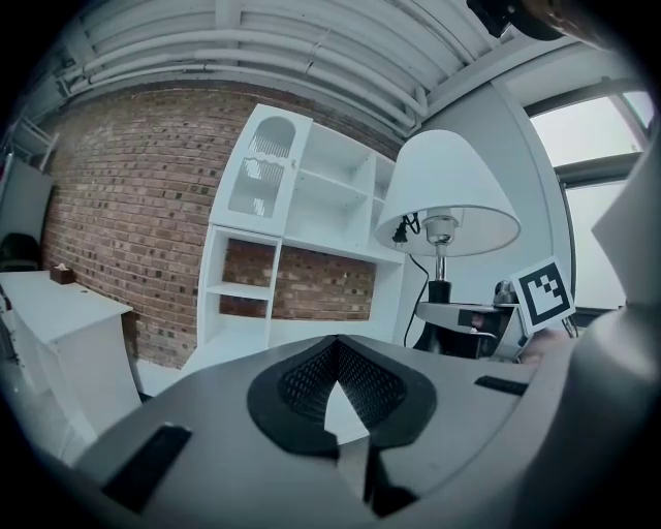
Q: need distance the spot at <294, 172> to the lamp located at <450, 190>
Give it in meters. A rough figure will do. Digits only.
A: 0.65
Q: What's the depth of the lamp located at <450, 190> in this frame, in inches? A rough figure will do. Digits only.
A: 5
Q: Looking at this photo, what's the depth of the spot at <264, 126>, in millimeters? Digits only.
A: 556
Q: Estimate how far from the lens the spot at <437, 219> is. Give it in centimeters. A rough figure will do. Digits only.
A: 21
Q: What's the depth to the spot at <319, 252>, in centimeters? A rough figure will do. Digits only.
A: 101
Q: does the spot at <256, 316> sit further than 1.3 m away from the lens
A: Nope.
